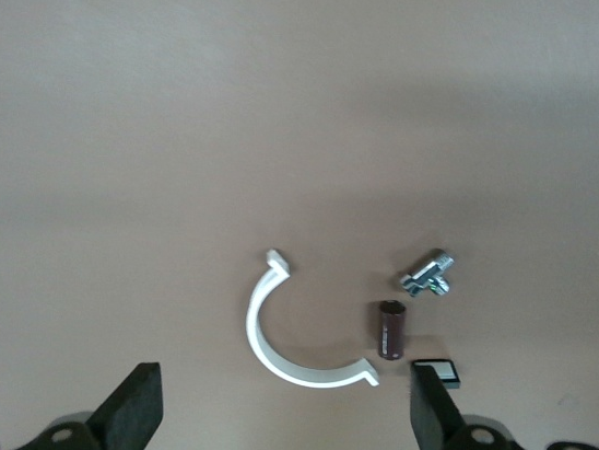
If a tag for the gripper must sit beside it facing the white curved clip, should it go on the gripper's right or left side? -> right
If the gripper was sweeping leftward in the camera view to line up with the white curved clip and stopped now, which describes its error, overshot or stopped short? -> overshot
